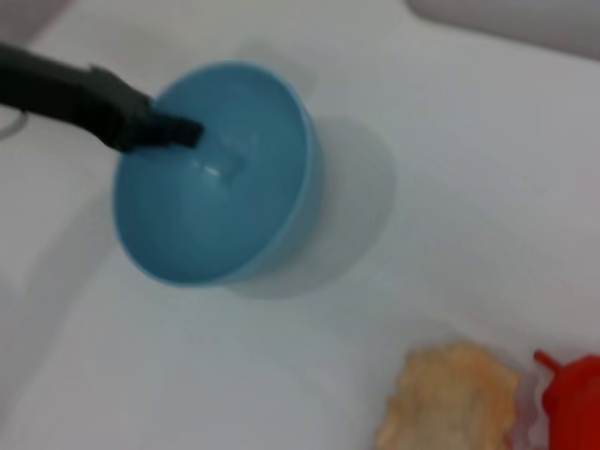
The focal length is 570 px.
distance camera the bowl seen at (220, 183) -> 0.404 meters
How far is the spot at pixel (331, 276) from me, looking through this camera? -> 0.369 meters
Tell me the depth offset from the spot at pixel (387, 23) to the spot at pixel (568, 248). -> -0.141 meters
